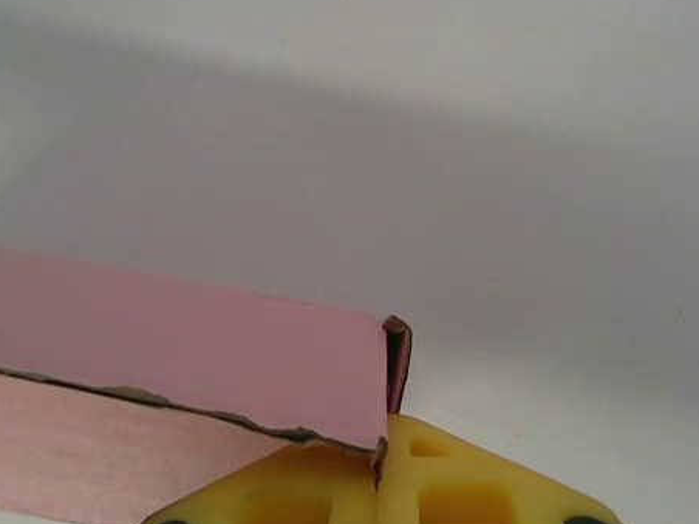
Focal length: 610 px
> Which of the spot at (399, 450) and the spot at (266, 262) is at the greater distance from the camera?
The spot at (266, 262).
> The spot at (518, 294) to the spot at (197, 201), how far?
About 11.6 cm.
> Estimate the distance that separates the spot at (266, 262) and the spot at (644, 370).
About 13.2 cm.
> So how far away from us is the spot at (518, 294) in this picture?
About 20.5 cm.
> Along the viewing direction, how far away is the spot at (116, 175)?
About 21.5 cm.
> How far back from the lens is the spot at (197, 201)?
About 21.3 cm.
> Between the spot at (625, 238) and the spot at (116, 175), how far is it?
About 18.1 cm.
